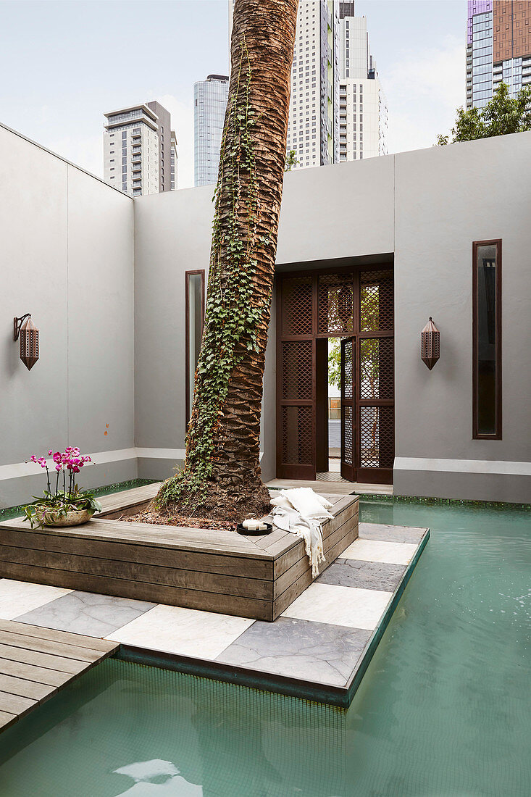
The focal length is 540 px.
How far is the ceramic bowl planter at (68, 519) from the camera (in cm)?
330.3
